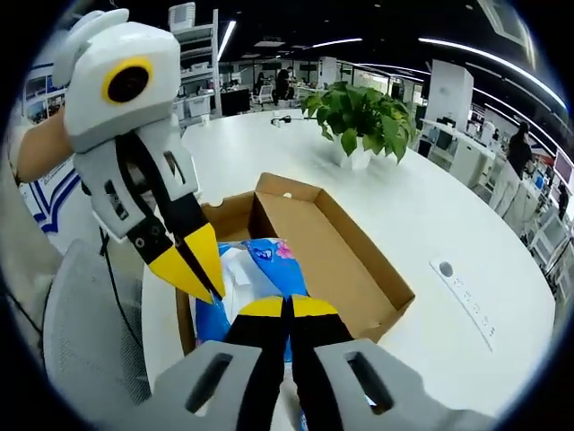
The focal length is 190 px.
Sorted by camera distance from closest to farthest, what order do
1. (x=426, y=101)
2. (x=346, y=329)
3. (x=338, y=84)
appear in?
(x=346, y=329) < (x=338, y=84) < (x=426, y=101)

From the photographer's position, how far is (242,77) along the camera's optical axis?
5.291m

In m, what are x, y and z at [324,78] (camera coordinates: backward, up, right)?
(-5.274, 4.621, 1.252)

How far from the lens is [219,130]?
1.047 metres

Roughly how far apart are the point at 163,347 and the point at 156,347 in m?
0.015

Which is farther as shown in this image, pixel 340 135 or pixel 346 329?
pixel 340 135

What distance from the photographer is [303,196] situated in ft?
1.327

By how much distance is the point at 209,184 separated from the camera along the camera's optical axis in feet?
1.768

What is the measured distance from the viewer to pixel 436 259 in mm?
311

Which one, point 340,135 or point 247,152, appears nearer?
point 340,135

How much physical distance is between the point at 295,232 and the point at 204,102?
2159 mm

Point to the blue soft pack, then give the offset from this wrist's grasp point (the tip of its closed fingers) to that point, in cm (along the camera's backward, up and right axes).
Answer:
(261,268), offset (-1.2, 1.2, -3.2)

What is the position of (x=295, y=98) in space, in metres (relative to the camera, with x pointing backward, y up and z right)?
(-5.222, 3.608, 0.238)

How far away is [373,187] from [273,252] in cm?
46.8

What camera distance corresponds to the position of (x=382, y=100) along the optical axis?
423mm

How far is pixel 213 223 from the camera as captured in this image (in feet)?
1.131

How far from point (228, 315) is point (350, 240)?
277mm

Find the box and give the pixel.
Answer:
(359,260)

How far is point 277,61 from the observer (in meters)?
5.103
